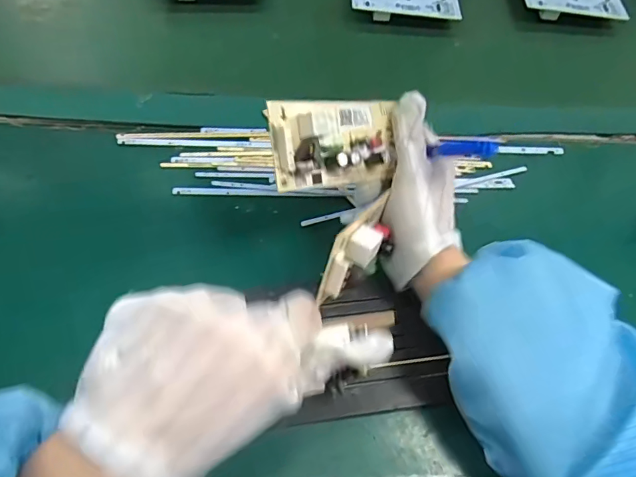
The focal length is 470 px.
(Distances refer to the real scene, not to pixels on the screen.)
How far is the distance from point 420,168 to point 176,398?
213mm

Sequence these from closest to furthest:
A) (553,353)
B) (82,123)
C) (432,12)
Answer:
(553,353) → (82,123) → (432,12)

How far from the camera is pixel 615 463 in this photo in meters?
0.255

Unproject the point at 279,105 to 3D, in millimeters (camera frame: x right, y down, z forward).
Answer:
(-24, -82, 289)

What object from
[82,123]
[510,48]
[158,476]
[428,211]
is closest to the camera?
[158,476]

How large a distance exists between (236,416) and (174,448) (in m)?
0.026

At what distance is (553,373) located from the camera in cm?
27.0

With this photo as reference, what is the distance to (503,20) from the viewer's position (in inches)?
22.13

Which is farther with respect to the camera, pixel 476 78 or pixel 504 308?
pixel 476 78

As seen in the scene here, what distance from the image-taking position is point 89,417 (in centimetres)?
18.5

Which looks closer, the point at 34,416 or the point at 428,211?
the point at 34,416

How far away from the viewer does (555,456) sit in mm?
266

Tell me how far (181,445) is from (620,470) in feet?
0.757

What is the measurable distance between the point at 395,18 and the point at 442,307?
1.212 feet

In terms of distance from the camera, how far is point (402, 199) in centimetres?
32.3

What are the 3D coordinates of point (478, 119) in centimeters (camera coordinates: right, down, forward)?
(22.5, -16.7, 66.2)

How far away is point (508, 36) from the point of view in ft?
1.860

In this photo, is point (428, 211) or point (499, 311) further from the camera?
point (428, 211)

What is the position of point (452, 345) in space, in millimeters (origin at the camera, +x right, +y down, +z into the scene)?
(82, 66, 288)

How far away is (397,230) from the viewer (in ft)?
1.080

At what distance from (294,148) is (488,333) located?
16.2cm

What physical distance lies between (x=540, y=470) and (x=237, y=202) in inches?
11.33

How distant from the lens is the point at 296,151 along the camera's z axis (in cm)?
29.4
